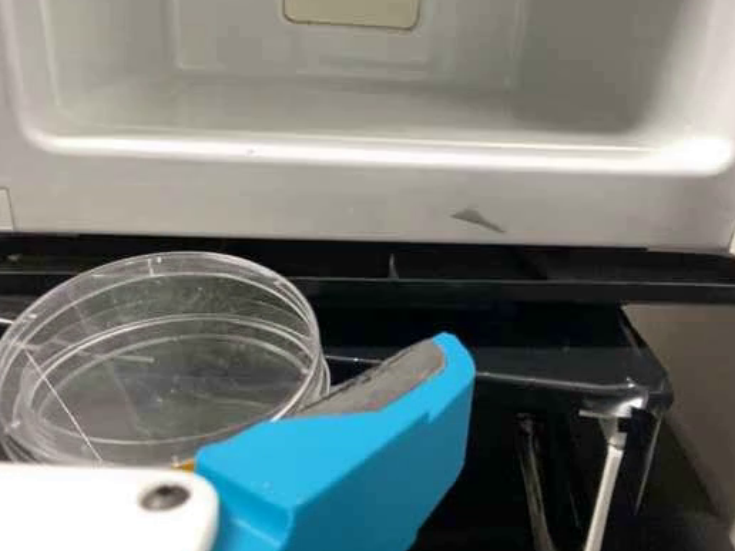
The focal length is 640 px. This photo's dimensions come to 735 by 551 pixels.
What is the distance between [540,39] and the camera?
1.516ft

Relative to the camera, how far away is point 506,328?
10.92 inches

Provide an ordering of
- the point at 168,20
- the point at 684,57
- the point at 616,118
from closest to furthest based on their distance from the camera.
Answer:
the point at 684,57 → the point at 616,118 → the point at 168,20

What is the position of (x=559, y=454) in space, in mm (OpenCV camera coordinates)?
(111, 104, 373)

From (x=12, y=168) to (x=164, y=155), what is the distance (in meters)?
0.05

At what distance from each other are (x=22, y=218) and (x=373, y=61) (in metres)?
0.32

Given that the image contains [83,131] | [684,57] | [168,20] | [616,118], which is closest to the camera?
[83,131]

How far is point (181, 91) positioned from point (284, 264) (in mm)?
213

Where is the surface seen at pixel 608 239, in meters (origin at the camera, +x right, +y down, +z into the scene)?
(0.100, -0.015, 0.267)

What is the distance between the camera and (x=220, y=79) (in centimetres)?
48.0

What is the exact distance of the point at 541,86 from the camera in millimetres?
456

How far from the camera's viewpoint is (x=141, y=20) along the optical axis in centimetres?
39.0

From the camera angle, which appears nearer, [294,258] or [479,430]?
[294,258]

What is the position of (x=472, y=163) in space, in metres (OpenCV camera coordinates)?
(0.041, -0.044, 0.249)

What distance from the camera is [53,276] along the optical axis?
23.7 cm

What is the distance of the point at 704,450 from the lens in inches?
14.82

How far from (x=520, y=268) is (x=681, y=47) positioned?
127 mm

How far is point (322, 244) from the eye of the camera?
26.2 centimetres

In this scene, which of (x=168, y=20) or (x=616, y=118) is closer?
(x=616, y=118)

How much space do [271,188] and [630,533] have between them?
0.20 metres

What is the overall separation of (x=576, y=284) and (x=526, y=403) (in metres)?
0.05

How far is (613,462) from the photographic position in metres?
0.25
